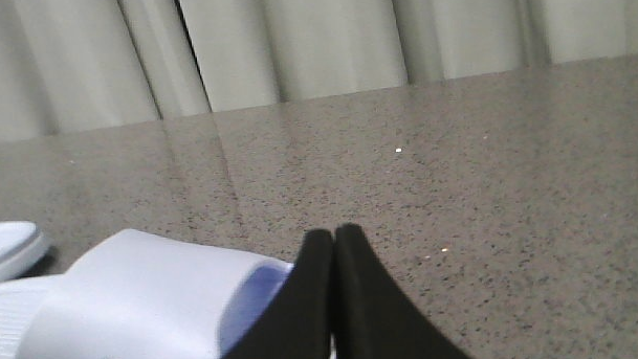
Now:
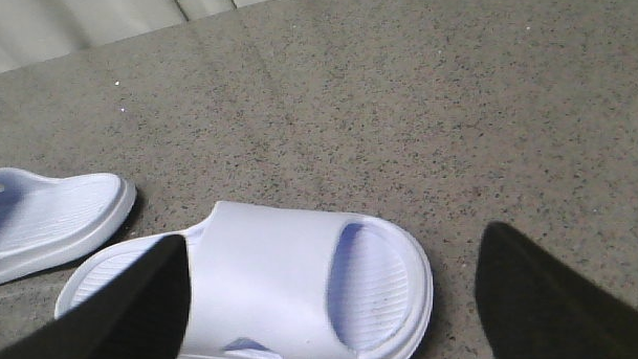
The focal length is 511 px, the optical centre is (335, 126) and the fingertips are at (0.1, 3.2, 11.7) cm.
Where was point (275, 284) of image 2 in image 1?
[164, 304]
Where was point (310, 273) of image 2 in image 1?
[208, 298]
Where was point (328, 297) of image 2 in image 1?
[223, 324]
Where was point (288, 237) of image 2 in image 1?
[193, 264]
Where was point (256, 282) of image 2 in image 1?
[142, 300]
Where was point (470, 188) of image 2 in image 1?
[411, 258]
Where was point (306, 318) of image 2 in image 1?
[191, 342]
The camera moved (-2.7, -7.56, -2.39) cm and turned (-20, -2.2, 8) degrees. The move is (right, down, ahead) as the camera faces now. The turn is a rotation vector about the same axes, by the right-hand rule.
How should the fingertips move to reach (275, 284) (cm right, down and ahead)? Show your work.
Match in image 1: (164, 304)
Lens distortion: small
Corrected for the turn = (164, 304) rotated by (20, 2.2, -8) degrees = (208, 137)
Parallax in y = 137 - 284 = -147 px
Pixels from centre = 137 - 126 = 11 px
Depth = (focal length * move down - pixels from centre * move ahead) / parallax = (511 * (-7.56) - 11 * (-2.39)) / (-147) = (-3863.16 - (-26.29)) / (-147) = -3836.87 / (-147) = 26.1 cm
Right of the camera = (x - centre x) * depth / focal length = (275 - 335) * 26.1 / 511 = -3.1 cm
Down from the camera = (y - centre y) * depth / focal length = (284 - 126) * 26.1 / 511 = 8.1 cm
From the fingertips = (right, down, depth) - fingertips = (-3.1, 8.1, 26.1) - (0.1, 3.2, 11.7) = (-3.2, 4.9, 14.4) cm
Between the fingers? no
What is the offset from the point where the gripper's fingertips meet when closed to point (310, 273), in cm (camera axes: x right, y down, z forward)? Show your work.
Match in image 1: (208, 298)
Lens distortion: small
Corrected for the turn = (208, 298) rotated by (20, 2.2, -8) degrees = (247, 127)
Parallax in y = 127 - 273 = -146 px
Pixels from centre = 127 - 126 = 1 px
Depth = (focal length * move down - pixels from centre * move ahead) / parallax = (511 * (-7.56) - 1 * (-2.39)) / (-146) = (-3863.16 - (-2.39)) / (-146) = -3860.77 / (-146) = 26.4 cm
Right of the camera = (x - centre x) * depth / focal length = (310 - 335) * 26.4 / 511 = -1.3 cm
Down from the camera = (y - centre y) * depth / focal length = (273 - 126) * 26.4 / 511 = 7.6 cm
From the fingertips = (right, down, depth) - fingertips = (-1.3, 7.6, 26.4) - (0.1, 3.2, 11.7) = (-1.4, 4.4, 14.7) cm
Between the fingers? no
